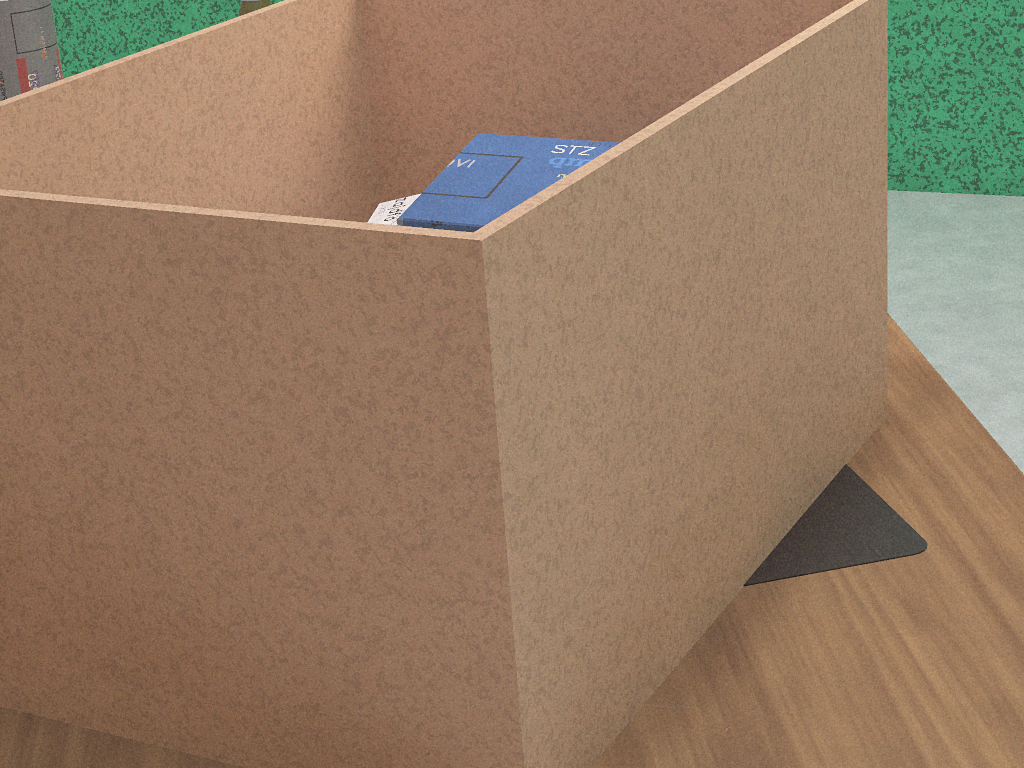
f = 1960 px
The spot at [590, 143] from the spot at [717, 705], distance?
(A) 47.4 cm
(B) 31.7 cm
(C) 21.2 cm
(D) 71.0 cm
B
If I drew a straight line from the spot at [85, 638] to the spot at [931, 271], how long would it be?
(A) 418.8 cm
(B) 289.5 cm
B
How much farther into the scene does the spot at [384, 111] lie than the spot at [85, 638]?
(A) 16.5 cm
(B) 32.2 cm
(C) 8.4 cm
B
is the spot at [590, 143] further away than 40 cm from cam
(A) Yes
(B) No
A
From the camera's viewpoint, is the spot at [931, 271] closer in than the spot at [717, 705]?
(A) No
(B) Yes
A
Tell me how far into the scene the spot at [661, 73] sits, measured from the camera.
(A) 99.2 cm
(B) 59.8 cm
A
The spot at [778, 714] is less than 52 cm from camera, true?
(A) No
(B) Yes
A
